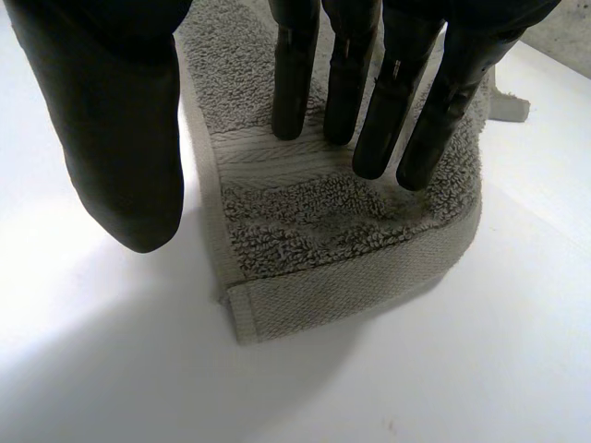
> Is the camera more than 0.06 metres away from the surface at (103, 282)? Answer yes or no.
yes
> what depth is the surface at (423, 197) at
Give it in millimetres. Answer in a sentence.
The surface at (423, 197) sits 155 millimetres from the camera.
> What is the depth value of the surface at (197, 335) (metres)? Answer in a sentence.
From the viewpoint of this photo, the surface at (197, 335) is 0.119 metres away.
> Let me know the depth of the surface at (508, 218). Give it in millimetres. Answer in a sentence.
From where the picture was taken, the surface at (508, 218) is about 207 millimetres away.
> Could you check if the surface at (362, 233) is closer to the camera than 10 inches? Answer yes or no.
yes
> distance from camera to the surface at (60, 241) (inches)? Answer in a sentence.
The distance from the camera to the surface at (60, 241) is 5.1 inches.
